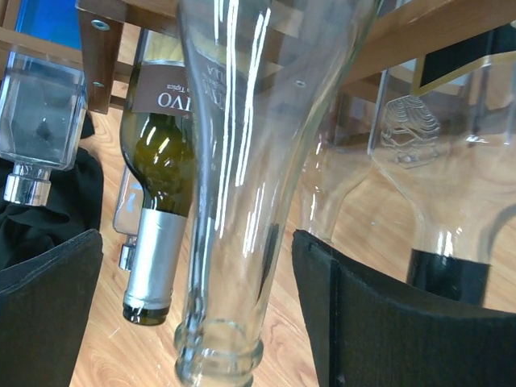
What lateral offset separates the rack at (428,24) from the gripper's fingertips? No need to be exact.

Right: 74 mm.

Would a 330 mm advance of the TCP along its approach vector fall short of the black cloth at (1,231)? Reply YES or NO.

NO.

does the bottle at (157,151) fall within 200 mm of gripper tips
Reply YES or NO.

YES.

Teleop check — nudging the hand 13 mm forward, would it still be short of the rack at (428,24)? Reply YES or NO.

YES.

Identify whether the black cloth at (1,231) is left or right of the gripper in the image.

Left.

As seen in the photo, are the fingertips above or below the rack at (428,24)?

Below.

